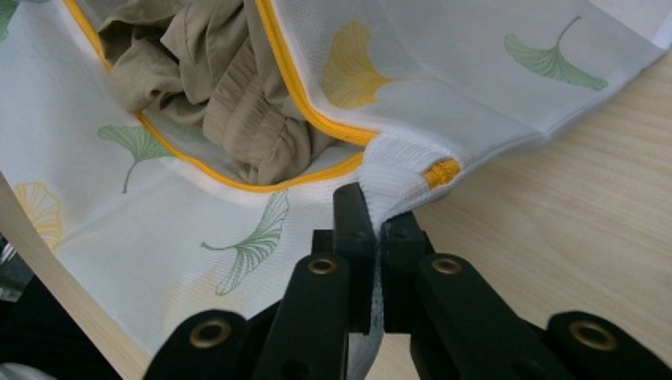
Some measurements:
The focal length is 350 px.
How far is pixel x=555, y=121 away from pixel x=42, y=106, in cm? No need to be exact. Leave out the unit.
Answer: 34
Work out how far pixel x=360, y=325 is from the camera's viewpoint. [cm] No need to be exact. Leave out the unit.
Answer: 8
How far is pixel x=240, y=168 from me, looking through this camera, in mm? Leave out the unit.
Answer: 232
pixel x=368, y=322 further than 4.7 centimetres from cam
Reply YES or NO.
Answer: YES
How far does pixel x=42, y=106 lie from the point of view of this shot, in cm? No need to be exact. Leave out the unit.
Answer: 23
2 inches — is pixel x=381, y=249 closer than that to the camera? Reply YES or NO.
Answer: NO
